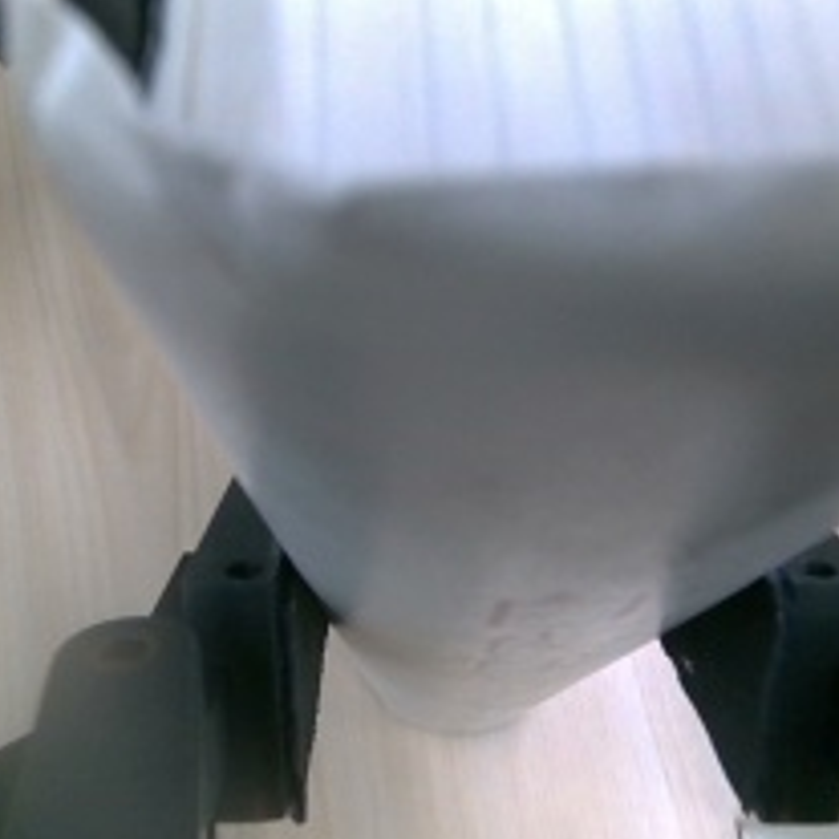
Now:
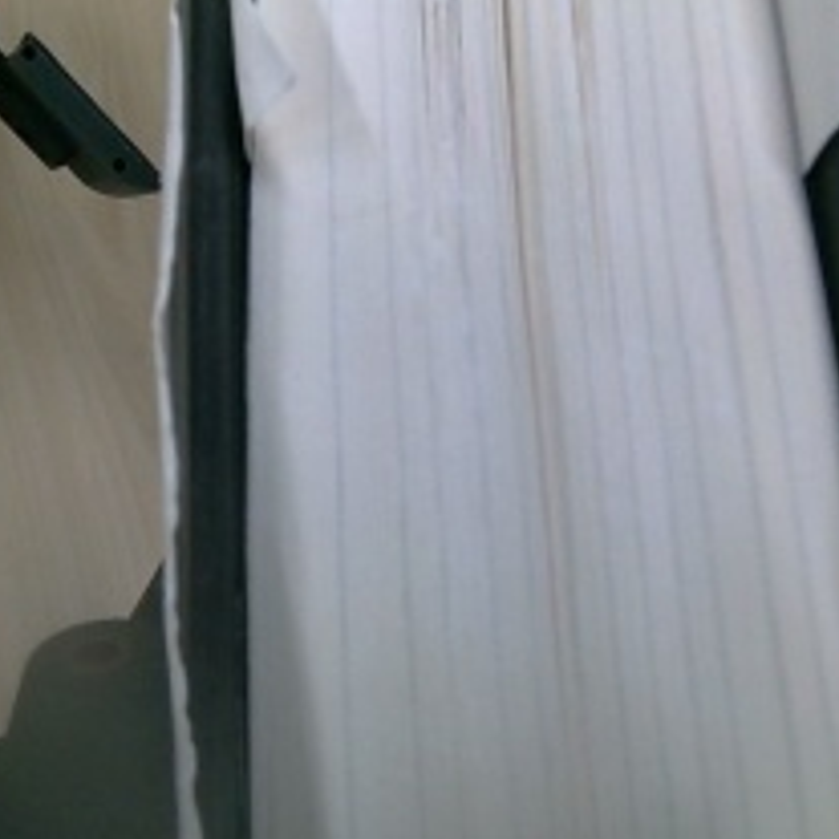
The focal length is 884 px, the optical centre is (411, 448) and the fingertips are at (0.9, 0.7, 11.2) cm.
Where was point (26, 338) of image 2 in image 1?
[3, 316]
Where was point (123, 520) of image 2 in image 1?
[84, 528]
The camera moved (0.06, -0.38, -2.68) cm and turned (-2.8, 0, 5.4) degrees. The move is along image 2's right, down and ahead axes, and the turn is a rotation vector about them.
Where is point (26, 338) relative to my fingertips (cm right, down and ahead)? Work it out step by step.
Same point in image 1: (3, 316)
Lens distortion: small
Without the rotation = (3, 316) rotated by (2.8, 0, -5.4) degrees = (-13, 311)
Disparity in x = -13 - 26 = -39 px
Pixels from centre = -13 - 411 = -424 px
Depth = (focal length × move right - pixels from centre × move ahead) / disparity = (884 × 0.06 - (-424) × (-2.68)) / (-39) = (53.04 - 1136.32) / (-39) = -1083.28 / (-39) = 27.8 cm
Right of the camera = (x - centre x) × depth / focal length = (26 - 411) × 27.8 / 884 = -12.1 cm
Down from the camera = (y - centre y) × depth / focal length = (338 - 448) × 27.8 / 884 = -3.5 cm
Offset = (right, down, depth) - fingertips = (-12.1, -3.5, 27.8) - (0.9, 0.7, 11.2) = (-13.0, -4.2, 16.6) cm
Between the fingers? no
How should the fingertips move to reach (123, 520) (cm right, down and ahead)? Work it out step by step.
Same point in image 1: (84, 528)
Lens distortion: small
Without the rotation = (84, 528) rotated by (2.8, 0, -5.4) degrees = (92, 515)
Disparity in x = 92 - 123 = -31 px
Pixels from centre = 92 - 411 = -319 px
Depth = (focal length × move right - pixels from centre × move ahead) / disparity = (884 × 0.06 - (-319) × (-2.68)) / (-31) = (53.04 - 854.92) / (-31) = -801.88 / (-31) = 25.9 cm
Right of the camera = (x - centre x) × depth / focal length = (123 - 411) × 25.9 / 884 = -8.4 cm
Down from the camera = (y - centre y) × depth / focal length = (520 - 448) × 25.9 / 884 = 2.1 cm
Offset = (right, down, depth) - fingertips = (-8.4, 2.1, 25.9) - (0.9, 0.7, 11.2) = (-9.3, 1.4, 14.7) cm
Between the fingers? no
